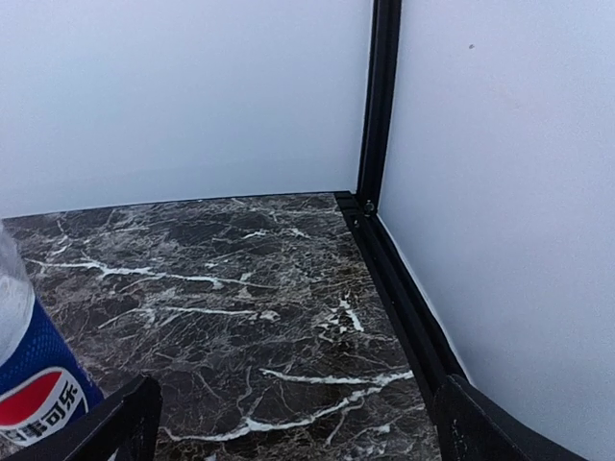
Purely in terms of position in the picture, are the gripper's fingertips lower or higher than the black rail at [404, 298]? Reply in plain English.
In the picture, the gripper's fingertips appear lower than the black rail at [404, 298].
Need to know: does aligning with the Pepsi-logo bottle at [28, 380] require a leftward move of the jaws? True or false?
True
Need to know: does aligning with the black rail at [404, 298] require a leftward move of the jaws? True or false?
False
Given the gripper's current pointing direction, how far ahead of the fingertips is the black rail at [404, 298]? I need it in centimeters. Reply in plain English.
20.2 cm ahead.
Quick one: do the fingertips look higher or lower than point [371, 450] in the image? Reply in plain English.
In the image, the fingertips appear higher than point [371, 450].
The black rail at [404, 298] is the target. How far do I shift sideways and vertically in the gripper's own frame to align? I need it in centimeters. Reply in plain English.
It's 10.8 cm right and 11.6 cm down.
